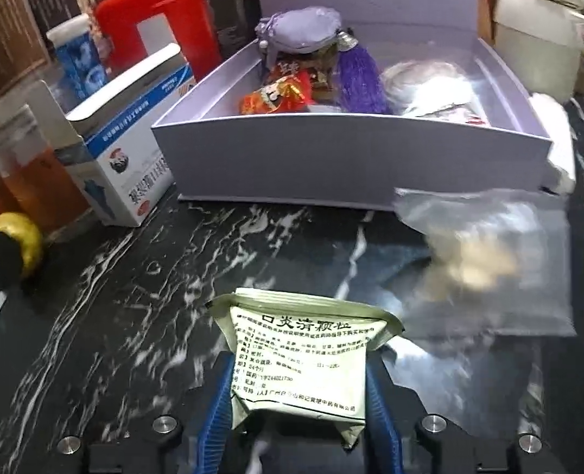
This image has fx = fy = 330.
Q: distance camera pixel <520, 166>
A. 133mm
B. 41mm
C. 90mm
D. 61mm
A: A
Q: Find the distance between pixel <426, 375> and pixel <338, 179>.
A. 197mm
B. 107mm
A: B
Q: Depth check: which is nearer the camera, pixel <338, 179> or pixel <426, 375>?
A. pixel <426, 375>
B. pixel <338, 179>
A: A
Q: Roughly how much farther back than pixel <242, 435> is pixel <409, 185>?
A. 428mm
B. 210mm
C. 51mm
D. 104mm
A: C
